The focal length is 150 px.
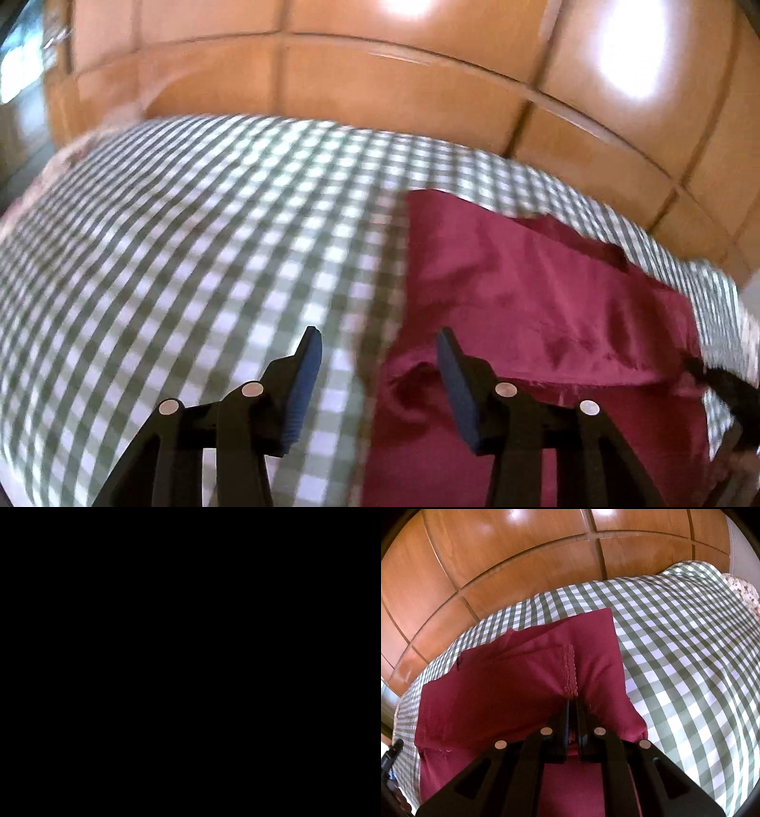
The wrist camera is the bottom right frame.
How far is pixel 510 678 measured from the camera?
154 mm

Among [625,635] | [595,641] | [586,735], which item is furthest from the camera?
[625,635]

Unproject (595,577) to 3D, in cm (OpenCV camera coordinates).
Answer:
(7.0, -24.9, 34.9)

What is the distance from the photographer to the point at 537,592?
13.87 inches

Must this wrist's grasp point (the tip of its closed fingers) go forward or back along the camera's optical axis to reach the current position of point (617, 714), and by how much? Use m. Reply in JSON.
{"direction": "back", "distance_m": 0.024}

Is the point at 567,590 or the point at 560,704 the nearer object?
the point at 560,704

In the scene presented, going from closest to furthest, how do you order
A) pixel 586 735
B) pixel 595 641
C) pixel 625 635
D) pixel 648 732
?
pixel 586 735, pixel 648 732, pixel 595 641, pixel 625 635

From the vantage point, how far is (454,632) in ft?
1.183

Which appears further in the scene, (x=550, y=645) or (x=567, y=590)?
(x=567, y=590)

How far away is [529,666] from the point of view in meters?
0.154

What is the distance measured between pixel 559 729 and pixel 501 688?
0.335 ft

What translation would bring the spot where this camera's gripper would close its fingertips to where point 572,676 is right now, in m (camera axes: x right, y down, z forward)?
(0.001, -0.028, 0.007)

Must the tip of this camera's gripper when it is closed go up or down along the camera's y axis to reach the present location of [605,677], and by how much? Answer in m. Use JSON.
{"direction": "up", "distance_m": 0.027}

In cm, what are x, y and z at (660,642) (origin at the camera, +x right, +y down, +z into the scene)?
(11.9, -3.2, 16.6)

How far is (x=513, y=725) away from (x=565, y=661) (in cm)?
8.3

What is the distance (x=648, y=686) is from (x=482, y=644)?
12.43 inches

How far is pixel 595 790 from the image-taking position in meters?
0.085

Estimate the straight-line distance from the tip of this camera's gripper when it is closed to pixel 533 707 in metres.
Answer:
0.036

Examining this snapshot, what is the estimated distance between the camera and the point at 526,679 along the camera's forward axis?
14.7 centimetres

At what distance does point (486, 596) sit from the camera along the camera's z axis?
31.6 centimetres

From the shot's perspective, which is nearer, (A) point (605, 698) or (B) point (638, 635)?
(A) point (605, 698)

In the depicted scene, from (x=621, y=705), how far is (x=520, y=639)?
0.558ft

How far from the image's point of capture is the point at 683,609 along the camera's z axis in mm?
192

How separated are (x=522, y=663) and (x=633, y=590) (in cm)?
24.5

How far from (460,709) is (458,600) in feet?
1.098

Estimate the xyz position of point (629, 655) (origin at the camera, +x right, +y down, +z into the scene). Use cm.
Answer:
(7.0, -1.3, 16.3)

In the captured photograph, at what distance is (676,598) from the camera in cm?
20.7
